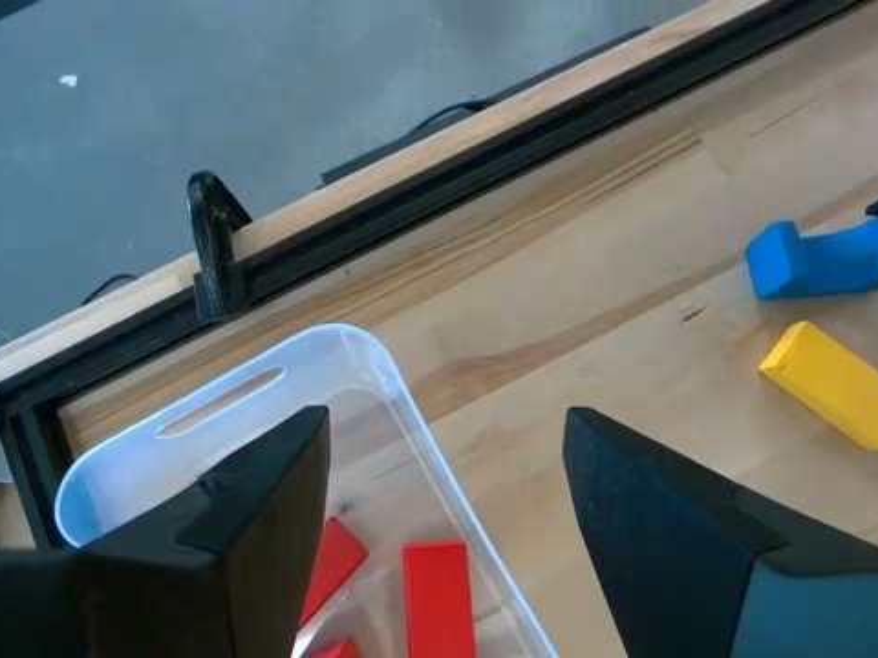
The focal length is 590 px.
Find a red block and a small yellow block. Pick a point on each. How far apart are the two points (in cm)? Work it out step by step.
Red block: pixel (441, 631), depth ≈ 25.7 cm
Small yellow block: pixel (814, 368), depth ≈ 27.7 cm
Gap across the image ≈ 21.1 cm
Depth gap = 27.7 − 25.7 = 2.0 cm
Total distance = √(gap across the image² + depth gap²) = √(21.1² + 2.0²) = 21.2 cm
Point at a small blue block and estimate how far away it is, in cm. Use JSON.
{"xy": [835, 264], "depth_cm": 28.4}
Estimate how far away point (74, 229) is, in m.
1.316
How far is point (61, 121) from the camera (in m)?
1.379
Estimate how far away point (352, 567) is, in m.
0.278
